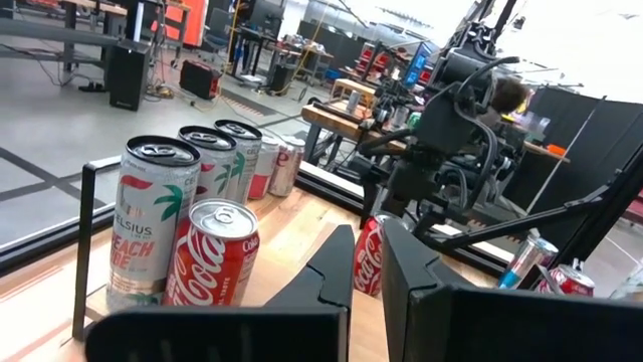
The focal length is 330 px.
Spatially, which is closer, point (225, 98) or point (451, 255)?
point (451, 255)

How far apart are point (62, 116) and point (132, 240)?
125.10 inches

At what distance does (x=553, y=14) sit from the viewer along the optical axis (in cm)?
437.7

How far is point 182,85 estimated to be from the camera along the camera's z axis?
14.926ft

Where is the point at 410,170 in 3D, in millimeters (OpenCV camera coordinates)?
(109, -17, 409)

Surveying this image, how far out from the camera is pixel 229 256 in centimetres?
23.3

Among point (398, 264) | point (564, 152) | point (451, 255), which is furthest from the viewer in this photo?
point (564, 152)

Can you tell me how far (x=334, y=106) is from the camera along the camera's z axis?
2096mm

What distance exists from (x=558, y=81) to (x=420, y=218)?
5.282 m

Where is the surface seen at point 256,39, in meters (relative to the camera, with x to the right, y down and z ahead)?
(-1.040, -2.240, 5.048)

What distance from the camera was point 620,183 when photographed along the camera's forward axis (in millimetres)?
607

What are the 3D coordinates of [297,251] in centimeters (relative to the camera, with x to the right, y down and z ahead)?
(-4.4, 11.6, 55.6)

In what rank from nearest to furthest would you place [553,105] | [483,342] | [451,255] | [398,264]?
1. [483,342]
2. [398,264]
3. [451,255]
4. [553,105]

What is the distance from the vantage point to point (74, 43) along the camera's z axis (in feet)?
10.173

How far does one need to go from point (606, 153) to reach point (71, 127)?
4.911 meters

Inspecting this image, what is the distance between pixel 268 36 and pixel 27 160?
3808 millimetres

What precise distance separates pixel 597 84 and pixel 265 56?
4.793 m

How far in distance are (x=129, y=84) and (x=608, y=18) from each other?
569.6cm

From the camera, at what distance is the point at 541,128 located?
12.439ft

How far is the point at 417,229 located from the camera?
1.524 feet

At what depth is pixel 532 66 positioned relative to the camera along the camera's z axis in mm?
4629

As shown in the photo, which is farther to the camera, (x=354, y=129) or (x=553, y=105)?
(x=553, y=105)

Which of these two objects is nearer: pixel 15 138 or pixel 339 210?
pixel 339 210
